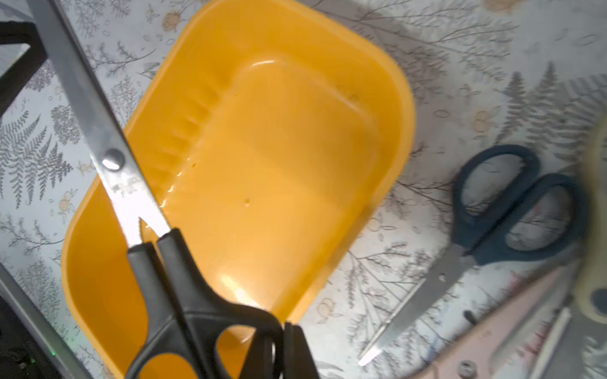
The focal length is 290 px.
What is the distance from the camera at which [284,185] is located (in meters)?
0.224

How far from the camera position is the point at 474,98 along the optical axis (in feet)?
0.674

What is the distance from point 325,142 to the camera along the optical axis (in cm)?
22.0

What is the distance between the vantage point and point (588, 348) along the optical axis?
186 mm

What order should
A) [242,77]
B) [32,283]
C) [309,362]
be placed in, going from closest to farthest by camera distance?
[309,362]
[242,77]
[32,283]

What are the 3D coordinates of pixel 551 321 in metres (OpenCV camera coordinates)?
(0.147, 0.073, 0.190)

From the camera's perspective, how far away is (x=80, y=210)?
19.4cm

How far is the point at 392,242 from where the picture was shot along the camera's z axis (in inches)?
8.28

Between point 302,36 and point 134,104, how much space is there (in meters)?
0.190

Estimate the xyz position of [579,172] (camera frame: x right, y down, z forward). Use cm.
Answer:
(16.7, -1.1, 19.2)

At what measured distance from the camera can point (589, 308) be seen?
182mm

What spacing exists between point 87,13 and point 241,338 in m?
0.355

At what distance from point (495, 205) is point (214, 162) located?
203mm

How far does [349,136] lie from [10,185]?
0.382m

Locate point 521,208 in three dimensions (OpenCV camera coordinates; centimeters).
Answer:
(13.0, 1.0, 18.8)

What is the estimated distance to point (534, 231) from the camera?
19.5 centimetres

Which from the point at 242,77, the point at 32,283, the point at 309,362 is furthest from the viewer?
the point at 32,283

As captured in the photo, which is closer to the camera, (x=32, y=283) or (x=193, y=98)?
(x=193, y=98)

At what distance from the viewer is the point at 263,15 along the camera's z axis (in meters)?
0.185

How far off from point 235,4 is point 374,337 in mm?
228

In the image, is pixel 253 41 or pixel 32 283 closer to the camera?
pixel 253 41

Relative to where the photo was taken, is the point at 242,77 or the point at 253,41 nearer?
the point at 253,41

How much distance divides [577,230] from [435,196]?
0.075 m
